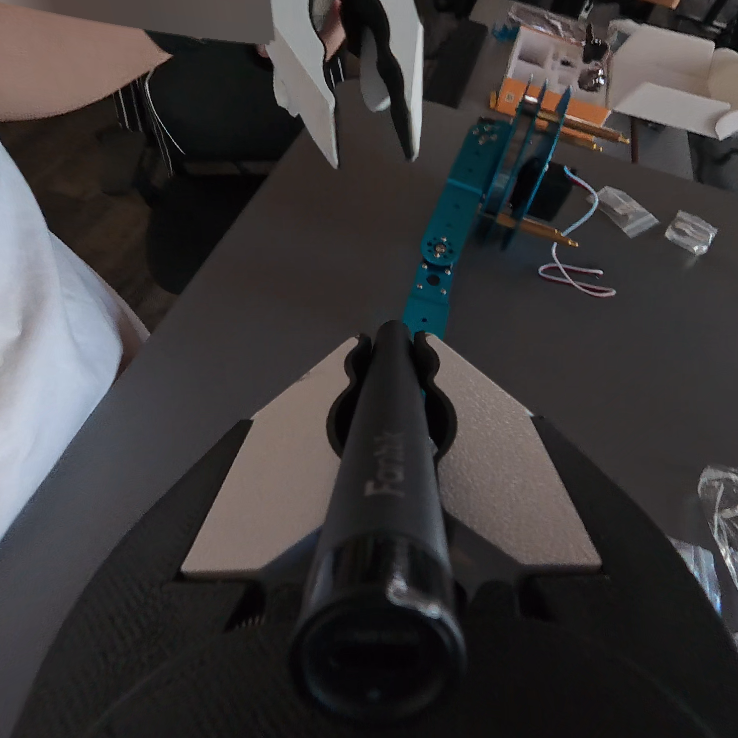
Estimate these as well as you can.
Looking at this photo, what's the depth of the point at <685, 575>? ~2.3 inches
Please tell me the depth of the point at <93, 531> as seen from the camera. ~8.9 inches
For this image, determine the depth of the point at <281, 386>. ~10.8 inches
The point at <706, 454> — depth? ~10.6 inches
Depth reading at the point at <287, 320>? ~11.8 inches
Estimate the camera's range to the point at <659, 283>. ~13.7 inches
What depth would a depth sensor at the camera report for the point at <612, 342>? ~12.3 inches
